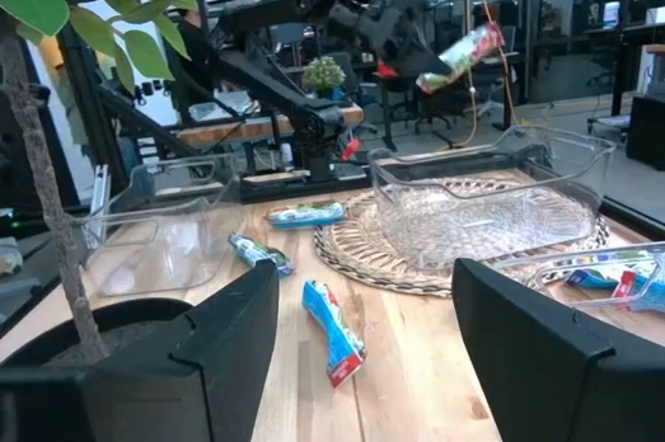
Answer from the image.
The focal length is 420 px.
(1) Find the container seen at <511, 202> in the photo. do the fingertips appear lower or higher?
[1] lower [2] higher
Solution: 1
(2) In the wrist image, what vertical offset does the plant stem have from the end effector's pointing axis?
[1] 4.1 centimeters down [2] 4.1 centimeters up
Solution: 2
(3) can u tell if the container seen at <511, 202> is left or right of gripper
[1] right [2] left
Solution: 1
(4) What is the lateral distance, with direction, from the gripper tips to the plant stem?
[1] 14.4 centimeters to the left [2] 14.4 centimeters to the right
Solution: 1
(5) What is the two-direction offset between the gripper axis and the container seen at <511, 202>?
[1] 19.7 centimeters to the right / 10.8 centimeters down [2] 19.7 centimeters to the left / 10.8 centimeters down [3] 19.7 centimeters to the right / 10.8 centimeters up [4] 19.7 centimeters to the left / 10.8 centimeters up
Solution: 1
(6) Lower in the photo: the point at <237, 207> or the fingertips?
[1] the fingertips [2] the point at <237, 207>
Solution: 1
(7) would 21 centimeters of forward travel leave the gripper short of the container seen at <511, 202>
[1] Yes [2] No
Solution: 1
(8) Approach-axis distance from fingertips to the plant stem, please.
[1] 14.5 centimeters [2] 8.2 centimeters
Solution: 2
